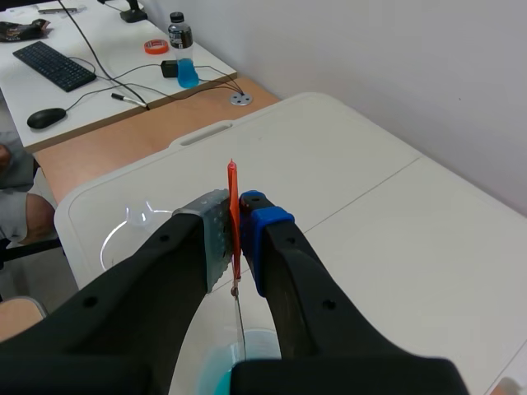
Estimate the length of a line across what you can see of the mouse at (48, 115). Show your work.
True size ≈ 10.1 cm
Edges: (29, 125), (63, 109)
Size in the image = √((63 − 29)² + (125 − 109)²) = 38 px
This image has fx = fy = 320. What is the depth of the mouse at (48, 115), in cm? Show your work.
Depth = focal length × true size ÷ size in the image = 320 × 10.1 ÷ 38 = 85.1 cm
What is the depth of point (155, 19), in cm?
151.9
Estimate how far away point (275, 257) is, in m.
0.09
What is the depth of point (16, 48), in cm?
123.3
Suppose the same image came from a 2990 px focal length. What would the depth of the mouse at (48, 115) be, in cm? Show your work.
Depth = focal length × true size ÷ size in the image = 2990 × 10.1 ÷ 38 = 794.7 cm
